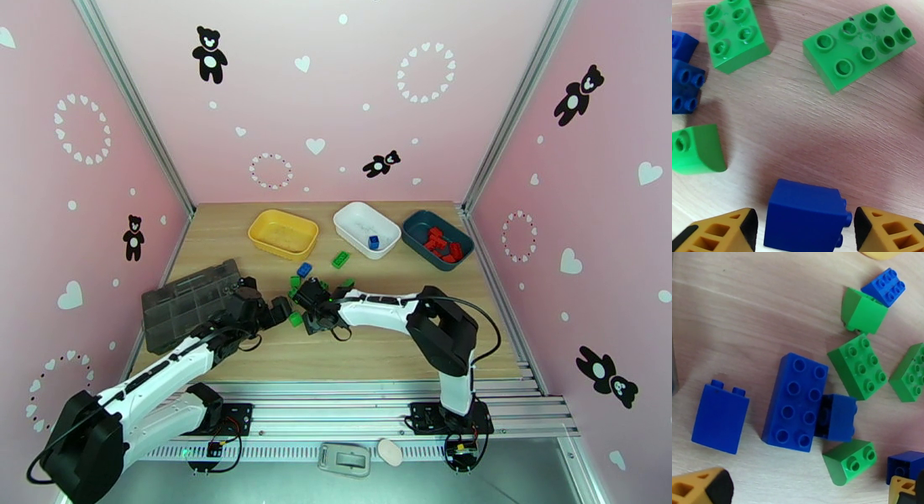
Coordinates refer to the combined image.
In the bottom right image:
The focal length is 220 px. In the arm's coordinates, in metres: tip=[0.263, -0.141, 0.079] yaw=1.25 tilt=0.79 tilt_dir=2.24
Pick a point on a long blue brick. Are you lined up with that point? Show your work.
Long blue brick: pixel (796, 402)
Spot straight below the gripper: (777, 455)
Error right in the image ≈ 0.007 m
Error up in the image ≈ 0.040 m
Image right, in the arm's axes = (cos(yaw), sin(yaw)) = (cos(1.25), sin(1.25)) = (0.315, 0.949)
Image up, in the arm's axes = (-sin(yaw), cos(yaw)) = (-0.949, 0.315)
Move = error right × image right + error up × image up = 0.007 × (0.315, 0.949) + 0.040 × (-0.949, 0.315) = (-0.036, 0.019) m
Goal = tip + move = (0.263, -0.141) + (-0.036, 0.019) = (0.227, -0.122) m
Length of the move = √((-0.036)² + 0.019²) = 0.041 m
Lined up (within 0.02 m)? 0.041 ≥ 0.02, so no
